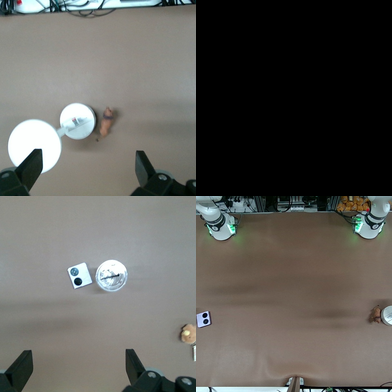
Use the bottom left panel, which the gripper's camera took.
Question: Let me know whether the surface at [179, 228] is farther from the camera than 100 cm.
Answer: no

Question: As seen in the photo, which lies farther from the camera: the surface at [11, 236] or the surface at [24, 358]?
Answer: the surface at [11, 236]

Question: Give the depth of the surface at [114, 211] relative to the camera. Measure in cm.
Answer: approx. 60.8 cm

